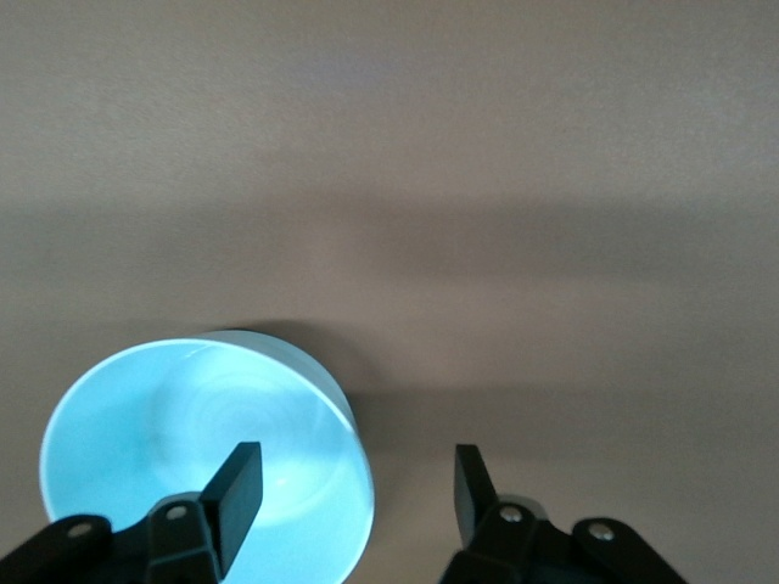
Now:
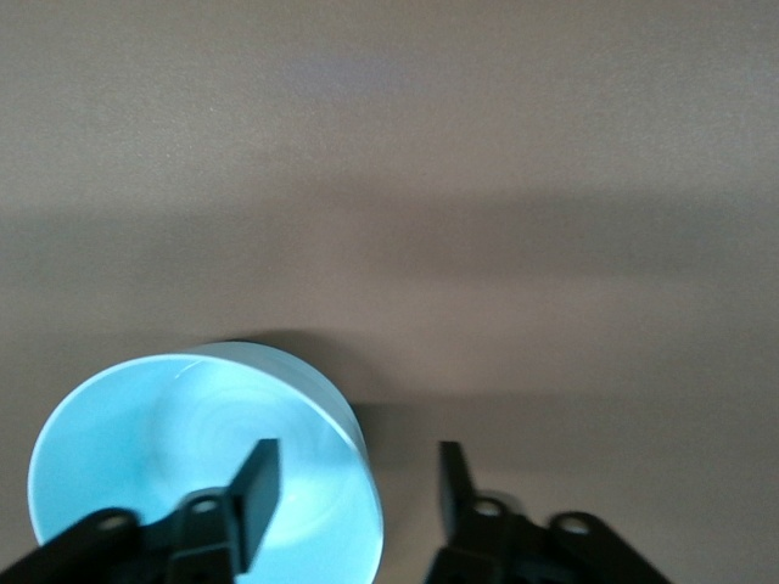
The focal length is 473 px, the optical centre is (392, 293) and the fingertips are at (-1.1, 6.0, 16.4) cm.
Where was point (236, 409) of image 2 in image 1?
[236, 394]
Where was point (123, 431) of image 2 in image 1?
[127, 415]
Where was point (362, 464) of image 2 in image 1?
[355, 449]
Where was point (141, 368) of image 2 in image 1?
[146, 353]
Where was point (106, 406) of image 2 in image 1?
[112, 391]
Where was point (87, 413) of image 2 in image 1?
[94, 397]
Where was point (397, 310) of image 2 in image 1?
[389, 304]
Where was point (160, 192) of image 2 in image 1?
[167, 188]
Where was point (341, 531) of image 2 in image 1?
[333, 510]
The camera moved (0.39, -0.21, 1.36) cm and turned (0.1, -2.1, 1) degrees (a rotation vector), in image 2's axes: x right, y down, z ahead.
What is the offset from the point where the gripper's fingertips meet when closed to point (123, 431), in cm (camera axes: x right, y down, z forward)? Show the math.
Same point in image 1: (127, 415)
Lens distortion: small
Without the rotation = (127, 415) rotated by (-0.1, 2.1, -1) degrees = (151, 418)
Disparity in x = 151 − 123 = 28 px
Pixels from centre = 151 − 392 = -241 px
Depth = (focal length × move right − pixels from centre × move ahead) / disparity = (473 × 0.39 − (-241) × 1.36) / 28 = (184.47 − (-327.76)) / 28 = 512.23 / 28 = 18.3 cm
Right of the camera = (x − centre x) × depth / focal length = (123 − 392) × 18.3 / 473 = -10.4 cm
Down from the camera = (y − centre y) × depth / focal length = (431 − 293) × 18.3 / 473 = 5.3 cm
Offset = (right, down, depth) − fingertips = (-10.4, 5.3, 18.3) − (-1.1, 6.0, 16.4) = (-9.3, -0.7, 1.9) cm
Would the fingertips close on that exact spot? no
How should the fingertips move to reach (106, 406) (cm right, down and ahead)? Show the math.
Same point in image 1: (112, 391)
Lens distortion: small
Without the rotation = (112, 391) rotated by (-0.1, 2.1, -1) degrees = (137, 394)
Disparity in x = 137 − 106 = 31 px
Pixels from centre = 137 − 392 = -255 px
Depth = (focal length × move right − pixels from centre × move ahead) / disparity = (473 × 0.39 − (-255) × 1.36) / 31 = (184.47 − (-346.8)) / 31 = 531.27 / 31 = 17.1 cm
Right of the camera ≈ -10.5 cm
Down from the camera ≈ 4.1 cm
Offset = (right, down, depth) − fingertips = (-10.5, 4.1, 17.1) − (-1.1, 6.0, 16.4) = (-9.4, -1.9, 0.7) cm
Would the fingertips close on that exact spot? no
